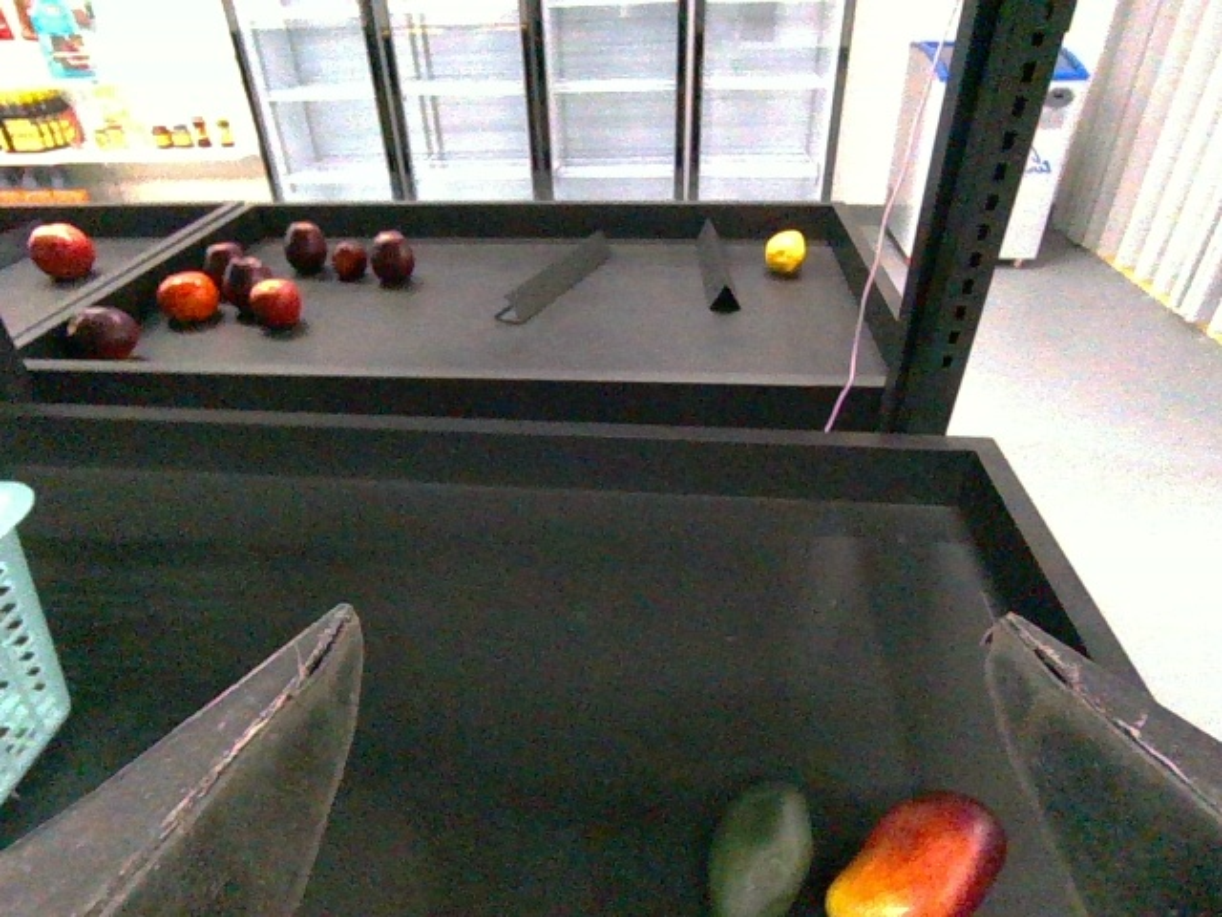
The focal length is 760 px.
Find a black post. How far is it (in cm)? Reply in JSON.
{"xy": [1007, 46], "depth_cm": 58.1}
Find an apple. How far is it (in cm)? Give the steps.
Location: (62, 249)
Opposite edges: (61, 224), (61, 279)
Apparent span = 279 − 224 = 55 px
Physical span ≈ 9.8 cm
Depth = focal length × physical span / apparent span = 760 × 9.8 / 55 = 135.4 cm
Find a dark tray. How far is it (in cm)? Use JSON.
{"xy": [625, 625], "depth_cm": 65.0}
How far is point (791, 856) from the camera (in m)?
0.434
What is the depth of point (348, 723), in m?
0.095
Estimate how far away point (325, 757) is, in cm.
8.8
